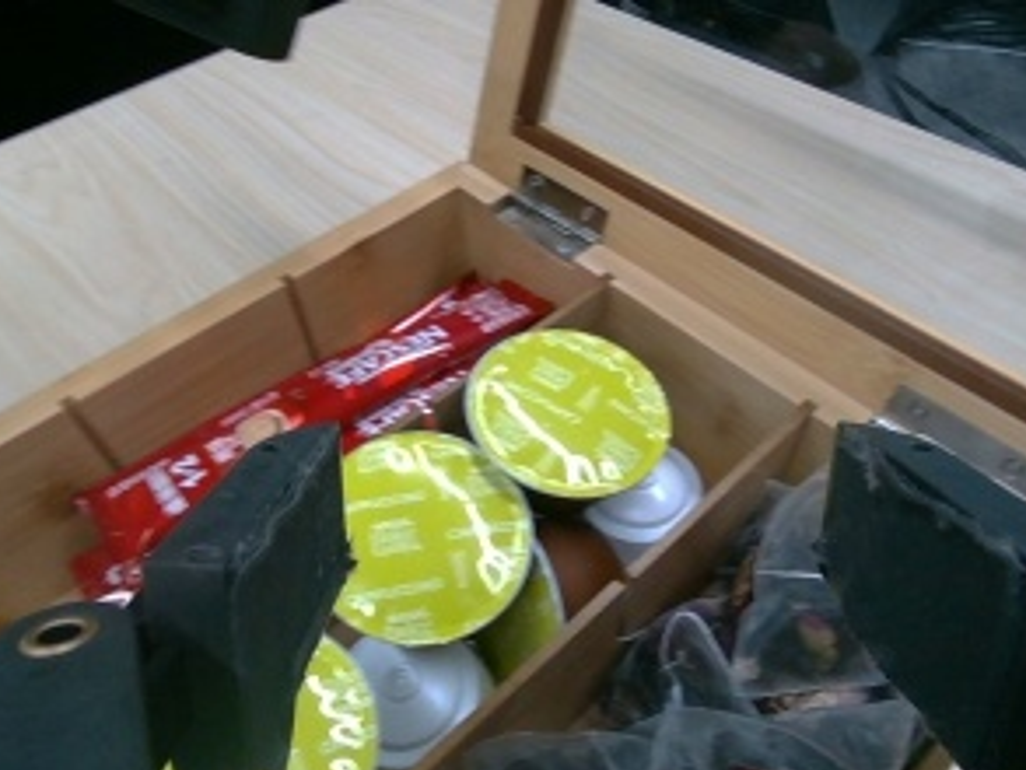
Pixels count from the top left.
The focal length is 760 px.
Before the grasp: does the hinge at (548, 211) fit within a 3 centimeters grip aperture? yes
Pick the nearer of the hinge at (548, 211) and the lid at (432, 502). the lid
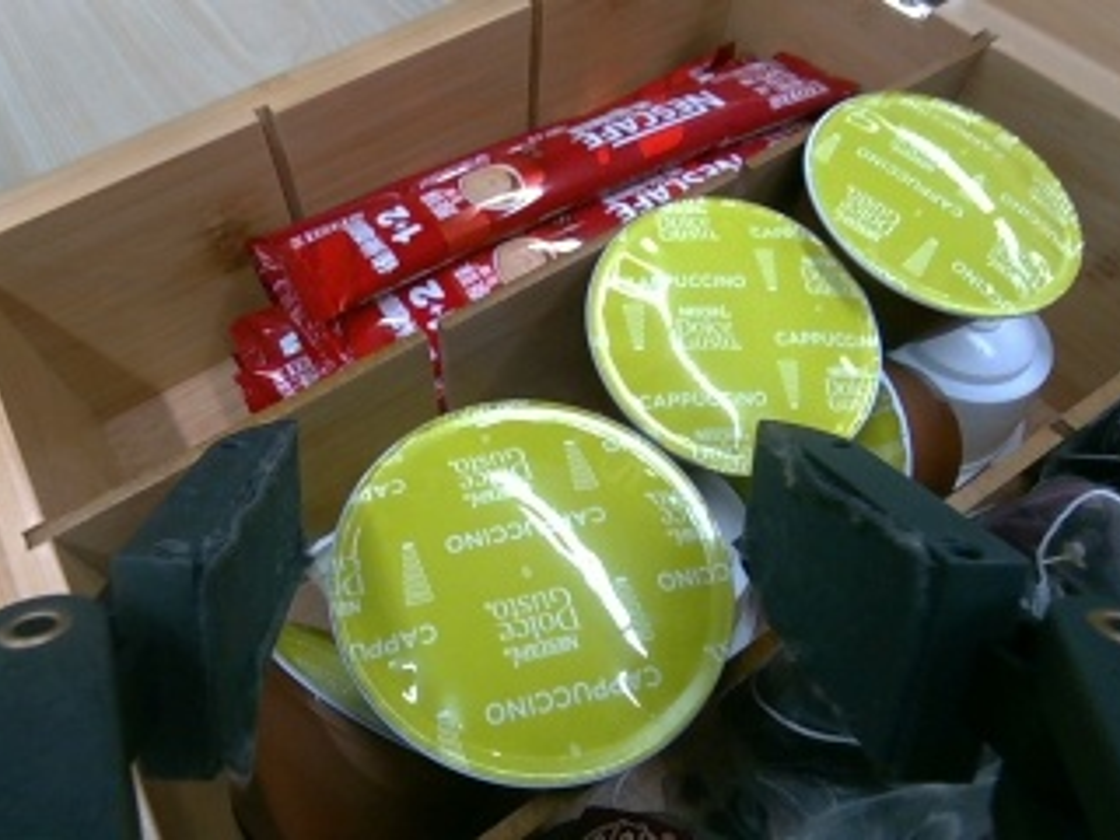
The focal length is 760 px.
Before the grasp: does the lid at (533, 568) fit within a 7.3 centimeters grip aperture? yes
